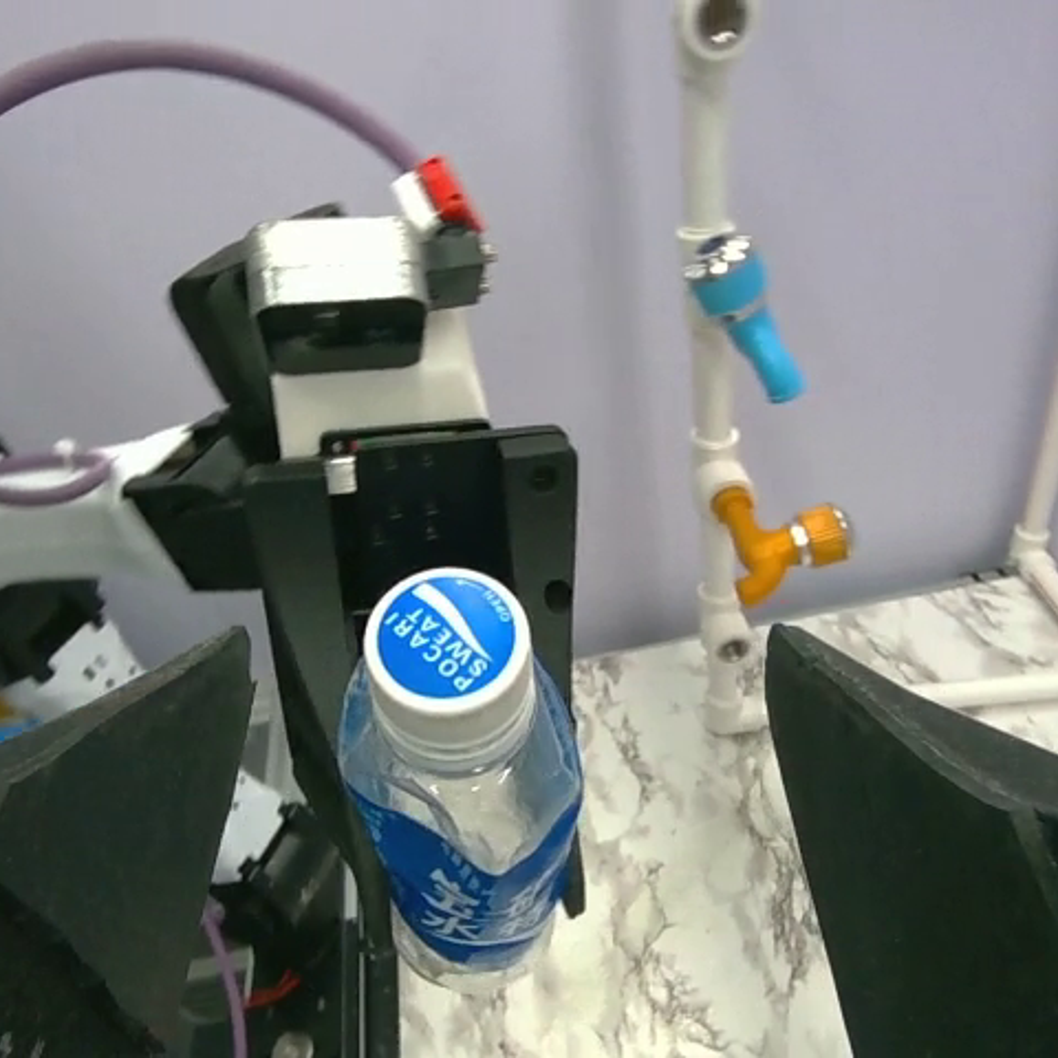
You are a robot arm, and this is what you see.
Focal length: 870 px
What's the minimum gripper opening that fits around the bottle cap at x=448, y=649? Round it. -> 3 centimetres.
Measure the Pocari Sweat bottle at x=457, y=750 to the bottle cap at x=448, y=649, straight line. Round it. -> 2 centimetres.
